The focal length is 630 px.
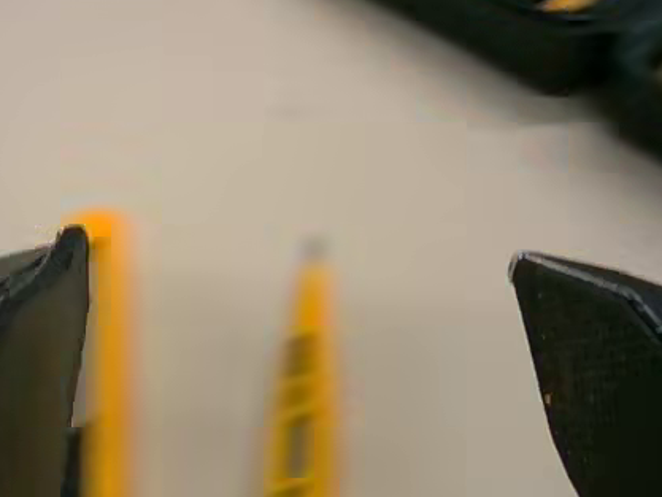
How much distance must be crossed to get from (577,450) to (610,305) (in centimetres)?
2.1

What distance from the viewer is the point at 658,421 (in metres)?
0.069

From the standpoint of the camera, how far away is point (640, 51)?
0.261 metres

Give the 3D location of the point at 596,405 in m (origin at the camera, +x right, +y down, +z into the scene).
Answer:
(0.033, 0.020, 0.081)

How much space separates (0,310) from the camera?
0.063 m

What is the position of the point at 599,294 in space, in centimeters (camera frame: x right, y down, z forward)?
(3.3, 0.6, 8.0)

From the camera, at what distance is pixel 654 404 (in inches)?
2.75

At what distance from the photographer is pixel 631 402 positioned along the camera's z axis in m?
0.074

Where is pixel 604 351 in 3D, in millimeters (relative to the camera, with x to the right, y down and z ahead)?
(33, 13, 79)

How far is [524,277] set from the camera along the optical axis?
102 millimetres

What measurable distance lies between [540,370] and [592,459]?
17 mm

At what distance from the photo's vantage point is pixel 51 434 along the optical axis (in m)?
0.072

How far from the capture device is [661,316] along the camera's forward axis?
0.073 meters

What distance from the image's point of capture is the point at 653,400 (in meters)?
0.070
